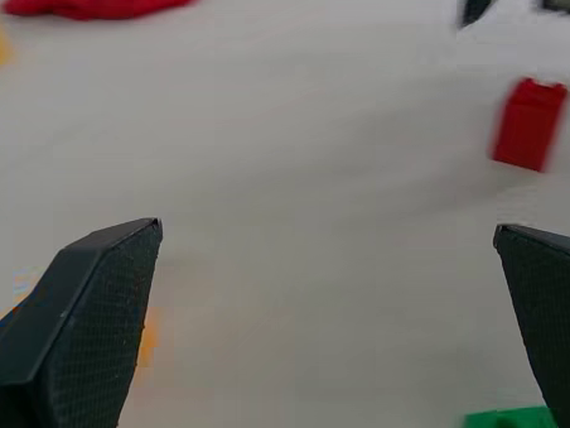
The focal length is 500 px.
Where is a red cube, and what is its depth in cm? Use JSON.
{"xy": [535, 105], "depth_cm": 26.6}
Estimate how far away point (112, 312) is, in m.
0.074
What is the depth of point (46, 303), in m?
0.064
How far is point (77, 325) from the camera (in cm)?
6.3
